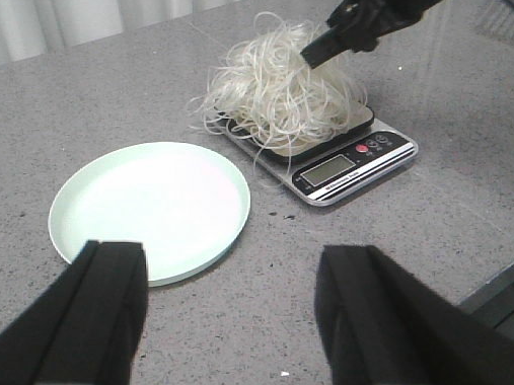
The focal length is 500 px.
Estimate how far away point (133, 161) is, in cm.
52.4
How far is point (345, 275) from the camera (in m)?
0.102
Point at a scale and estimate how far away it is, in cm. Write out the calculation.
Location: (329, 170)
Endpoints: (260, 165), (417, 148)
Apparent size = sqrt((417 - 260)**2 + (165 - 148)**2) = 158 px
Physical size ~ 16.2 cm
Distance from the camera = focal length * physical size / apparent size = 500 * 16.2 / 158 = 51.3 cm
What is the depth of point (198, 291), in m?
0.405
